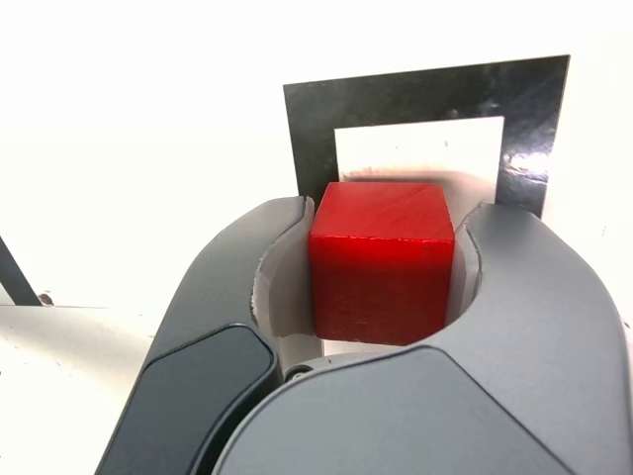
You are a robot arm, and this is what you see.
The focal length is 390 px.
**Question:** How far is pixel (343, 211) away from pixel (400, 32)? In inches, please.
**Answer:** 2.6 in

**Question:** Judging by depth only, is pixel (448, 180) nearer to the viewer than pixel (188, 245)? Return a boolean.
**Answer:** true

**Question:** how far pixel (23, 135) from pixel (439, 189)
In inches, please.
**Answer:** 7.2 in

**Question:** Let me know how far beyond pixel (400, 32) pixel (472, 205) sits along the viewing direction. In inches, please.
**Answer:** 1.0 in

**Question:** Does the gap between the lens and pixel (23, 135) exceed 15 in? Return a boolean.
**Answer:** false

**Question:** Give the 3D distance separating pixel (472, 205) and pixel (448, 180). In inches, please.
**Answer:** 0.6 in

